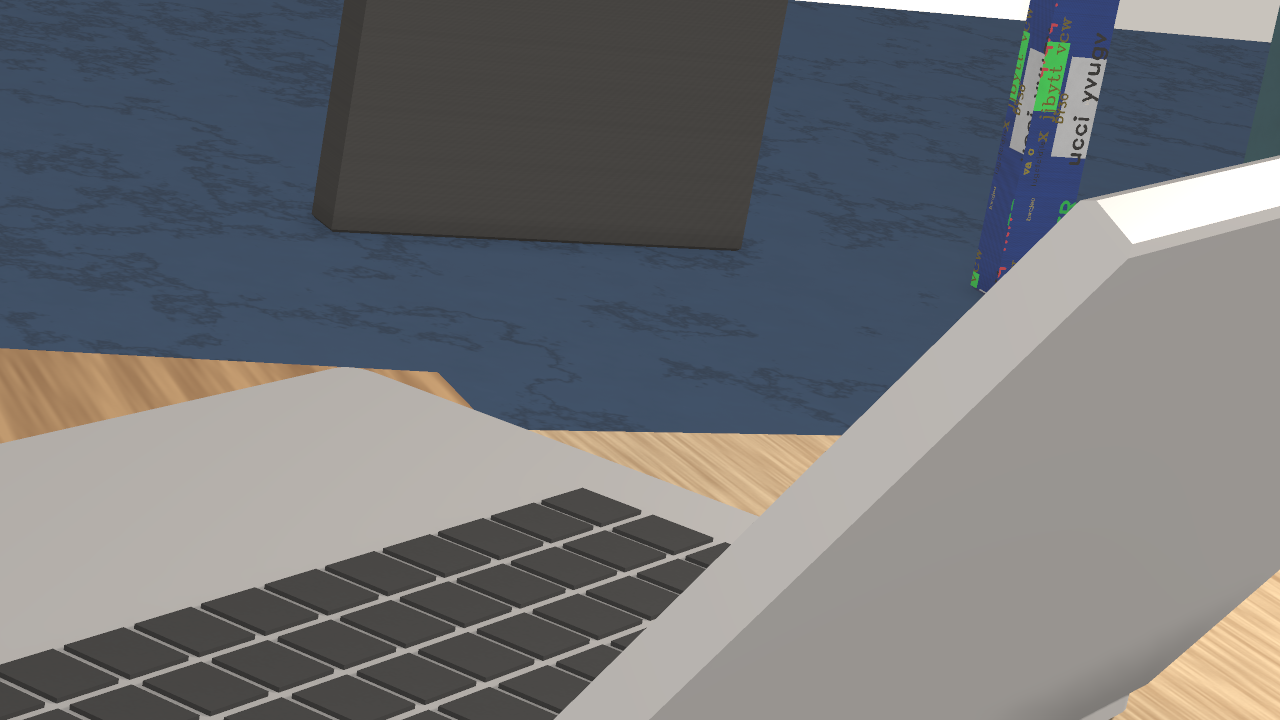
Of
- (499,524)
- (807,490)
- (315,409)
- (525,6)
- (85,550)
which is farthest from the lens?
(525,6)

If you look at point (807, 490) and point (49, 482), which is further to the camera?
point (49, 482)

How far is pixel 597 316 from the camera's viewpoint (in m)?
3.667

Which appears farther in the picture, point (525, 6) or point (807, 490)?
point (525, 6)

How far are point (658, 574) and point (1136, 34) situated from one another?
18.460 feet

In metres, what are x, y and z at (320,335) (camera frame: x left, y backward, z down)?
(0.324, -3.410, -0.025)

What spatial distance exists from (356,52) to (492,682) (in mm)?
3168

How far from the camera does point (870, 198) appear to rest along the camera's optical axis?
4.476 m

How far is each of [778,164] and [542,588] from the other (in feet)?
12.853

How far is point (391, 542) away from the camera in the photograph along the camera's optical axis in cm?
69.3

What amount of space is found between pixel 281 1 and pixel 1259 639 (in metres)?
4.396

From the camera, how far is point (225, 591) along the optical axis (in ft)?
2.133

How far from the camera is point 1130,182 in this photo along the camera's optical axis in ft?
16.027

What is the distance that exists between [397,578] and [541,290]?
3062 millimetres

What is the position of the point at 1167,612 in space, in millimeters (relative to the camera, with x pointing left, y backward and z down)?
(-98, -625, 47)

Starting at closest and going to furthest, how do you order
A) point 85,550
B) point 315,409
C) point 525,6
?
point 85,550 → point 315,409 → point 525,6

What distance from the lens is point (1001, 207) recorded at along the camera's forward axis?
4.037 meters

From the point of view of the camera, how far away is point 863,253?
13.674 ft

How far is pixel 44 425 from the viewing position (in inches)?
30.05

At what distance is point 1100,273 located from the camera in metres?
0.350

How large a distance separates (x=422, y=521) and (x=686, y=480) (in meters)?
0.115

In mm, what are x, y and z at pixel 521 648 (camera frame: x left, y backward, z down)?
(23, -647, 56)
